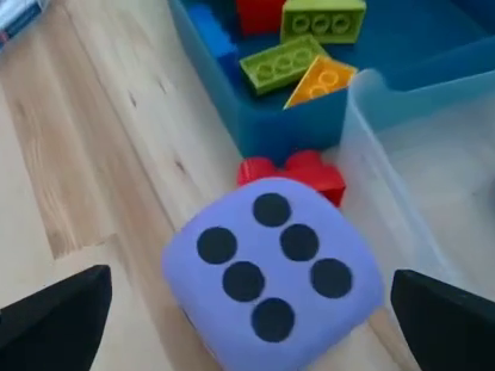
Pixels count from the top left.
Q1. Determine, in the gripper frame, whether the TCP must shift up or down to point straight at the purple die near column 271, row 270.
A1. down

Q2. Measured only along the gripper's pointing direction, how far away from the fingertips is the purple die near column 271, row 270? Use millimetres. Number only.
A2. 44

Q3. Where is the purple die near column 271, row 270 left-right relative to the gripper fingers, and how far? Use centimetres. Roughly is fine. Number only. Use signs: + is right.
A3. 1

